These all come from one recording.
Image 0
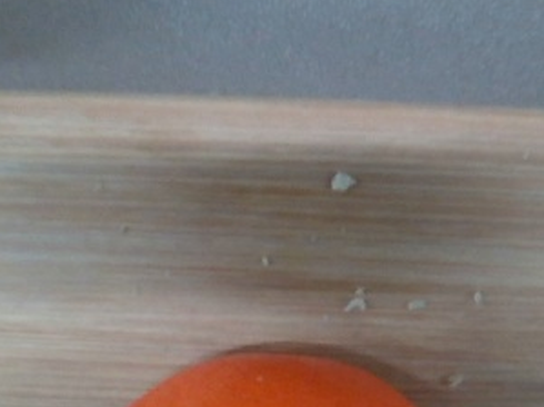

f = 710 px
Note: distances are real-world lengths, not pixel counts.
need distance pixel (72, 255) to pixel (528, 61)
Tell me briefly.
About 10.5 centimeters apart.
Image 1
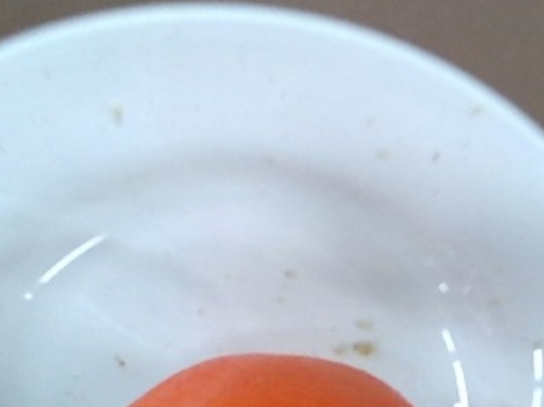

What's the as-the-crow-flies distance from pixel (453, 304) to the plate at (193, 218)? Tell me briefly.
About 7.2 centimeters, straight-line.
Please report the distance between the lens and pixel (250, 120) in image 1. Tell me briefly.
Pixel (250, 120) in image 1 sits about 16.6 centimeters away.
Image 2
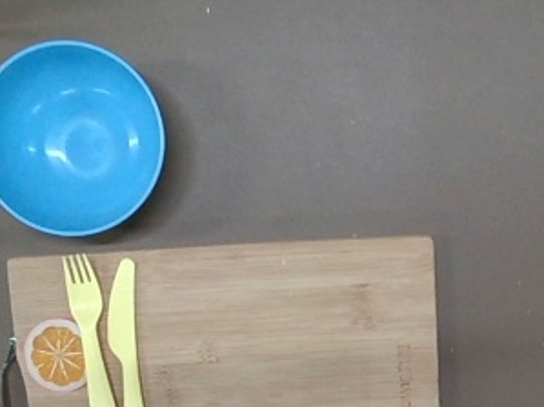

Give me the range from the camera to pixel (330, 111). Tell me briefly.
Roughly 55.4 centimeters.
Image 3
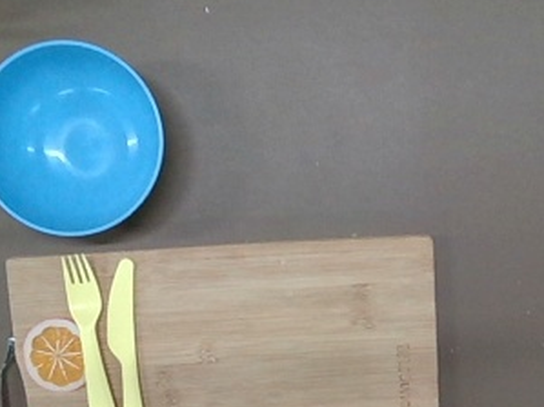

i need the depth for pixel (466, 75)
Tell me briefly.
Around 54.5 centimeters.
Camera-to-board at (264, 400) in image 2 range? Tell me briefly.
Around 54.1 centimeters.
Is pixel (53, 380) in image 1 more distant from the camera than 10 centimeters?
Yes.
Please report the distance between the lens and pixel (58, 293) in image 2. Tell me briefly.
Somewhere near 55.3 centimeters.
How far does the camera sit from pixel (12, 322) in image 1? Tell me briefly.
I'd say 18.9 centimeters.
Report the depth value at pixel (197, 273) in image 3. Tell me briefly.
That's 54.5 centimeters.
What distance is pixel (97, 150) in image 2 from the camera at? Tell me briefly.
Estimated at 55.5 centimeters.
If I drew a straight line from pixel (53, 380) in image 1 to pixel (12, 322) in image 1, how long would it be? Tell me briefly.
approx 2.1 centimeters
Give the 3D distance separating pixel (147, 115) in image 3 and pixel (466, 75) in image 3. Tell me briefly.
About 24.0 centimeters apart.
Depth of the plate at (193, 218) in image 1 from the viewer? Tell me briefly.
Close to 18.5 centimeters.
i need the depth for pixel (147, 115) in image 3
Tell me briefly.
Pixel (147, 115) in image 3 sits about 52.7 centimeters away.
